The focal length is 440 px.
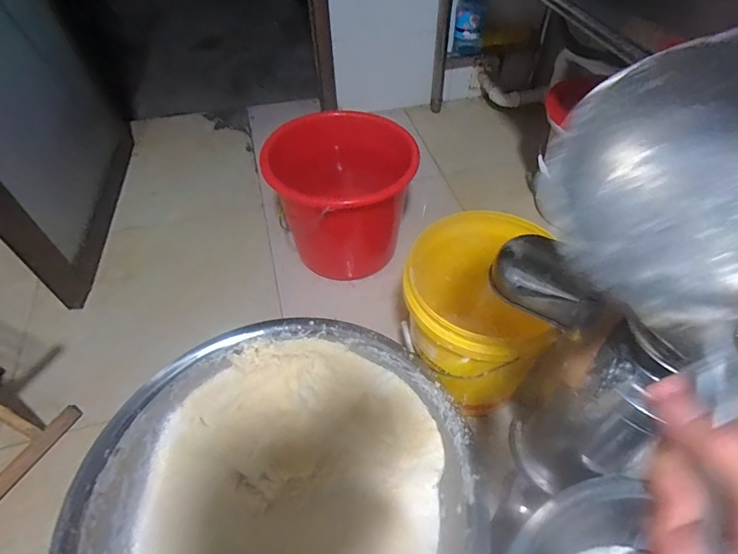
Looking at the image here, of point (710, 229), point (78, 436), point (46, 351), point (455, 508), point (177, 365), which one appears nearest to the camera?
point (710, 229)

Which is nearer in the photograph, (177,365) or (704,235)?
(704,235)

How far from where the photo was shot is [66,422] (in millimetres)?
946

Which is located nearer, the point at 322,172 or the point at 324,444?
the point at 324,444

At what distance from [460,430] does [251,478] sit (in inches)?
14.89

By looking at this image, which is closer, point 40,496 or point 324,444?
point 324,444

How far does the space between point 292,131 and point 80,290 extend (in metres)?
0.650

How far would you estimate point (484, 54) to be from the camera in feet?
5.264

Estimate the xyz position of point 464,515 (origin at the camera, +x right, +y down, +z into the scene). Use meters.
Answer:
(0.154, 0.381, 0.697)

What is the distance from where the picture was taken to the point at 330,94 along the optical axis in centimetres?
158.2

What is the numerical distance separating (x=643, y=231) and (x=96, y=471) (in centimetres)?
83.7

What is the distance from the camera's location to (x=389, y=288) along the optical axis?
1.189 m

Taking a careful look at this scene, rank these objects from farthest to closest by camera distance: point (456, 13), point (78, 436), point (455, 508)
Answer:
point (456, 13)
point (78, 436)
point (455, 508)

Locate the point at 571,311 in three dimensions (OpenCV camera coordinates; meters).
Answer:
(0.288, 0.049, 0.609)

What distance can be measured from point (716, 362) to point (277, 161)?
3.231ft

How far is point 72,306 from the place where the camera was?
43.63 inches

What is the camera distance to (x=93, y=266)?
120.0cm

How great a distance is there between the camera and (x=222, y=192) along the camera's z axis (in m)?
1.397

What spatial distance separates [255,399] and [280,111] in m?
1.176

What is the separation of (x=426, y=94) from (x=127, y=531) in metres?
1.581

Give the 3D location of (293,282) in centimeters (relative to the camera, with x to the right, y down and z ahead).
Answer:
(-19.3, 1.4, 115.9)

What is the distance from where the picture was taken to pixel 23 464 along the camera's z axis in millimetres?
892

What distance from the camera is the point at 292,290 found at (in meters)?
1.158
